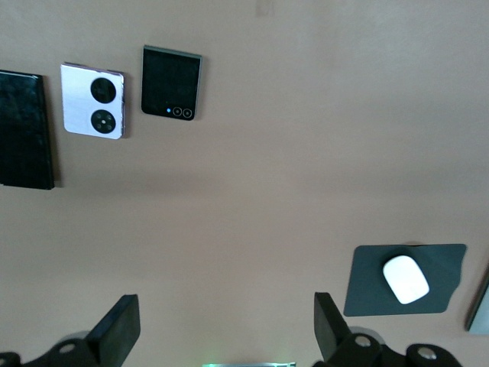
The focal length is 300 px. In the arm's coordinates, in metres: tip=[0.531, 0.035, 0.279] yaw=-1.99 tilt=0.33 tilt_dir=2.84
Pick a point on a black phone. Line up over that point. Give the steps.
Black phone: at (26, 164)
Spot straight below the gripper: (230, 150)
Gap right in the image ~ -0.287 m
Gap up in the image ~ -0.006 m
Image right, in the arm's axes = (cos(yaw), sin(yaw)) = (cos(-1.99), sin(-1.99)) = (-0.407, -0.913)
Image up, in the arm's axes = (-sin(yaw), cos(yaw)) = (0.913, -0.407)
Move = gap right * image right + gap up * image up = -0.287 * (-0.407, -0.913) + (-0.006) * (0.913, -0.407) = (0.111, 0.264) m
Goal = tip + move = (0.531, 0.035) + (0.111, 0.264) = (0.642, 0.299) m
Distance to move = sqrt(0.111**2 + 0.264**2) = 0.286 m
Lined up before the move (within 0.02 m)? 0.286 >= 0.02, so no
